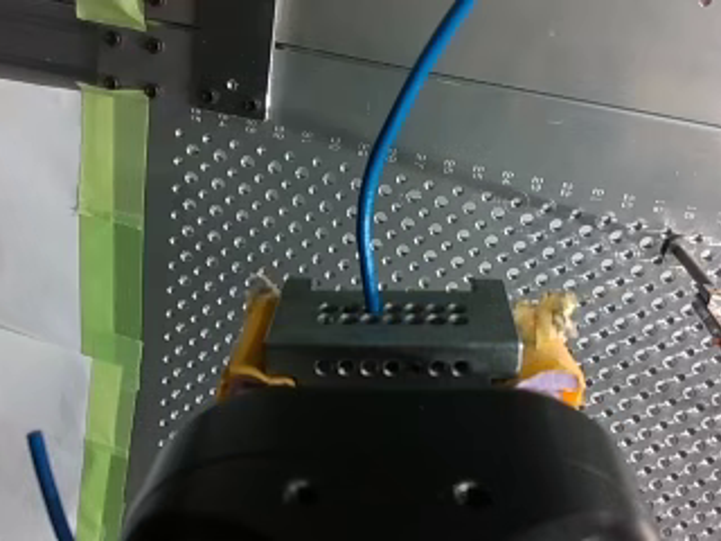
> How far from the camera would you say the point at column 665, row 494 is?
530 mm
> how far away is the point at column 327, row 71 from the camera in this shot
483 mm
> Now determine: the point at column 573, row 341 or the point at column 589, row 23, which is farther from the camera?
the point at column 573, row 341
